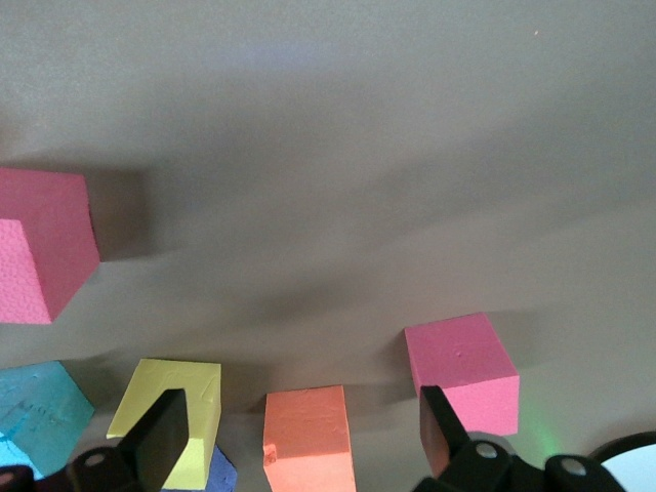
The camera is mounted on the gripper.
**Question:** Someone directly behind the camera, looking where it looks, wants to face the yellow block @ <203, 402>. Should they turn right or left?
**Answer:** Left

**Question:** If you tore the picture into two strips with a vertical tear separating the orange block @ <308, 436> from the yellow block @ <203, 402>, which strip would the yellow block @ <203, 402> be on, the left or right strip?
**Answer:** Left

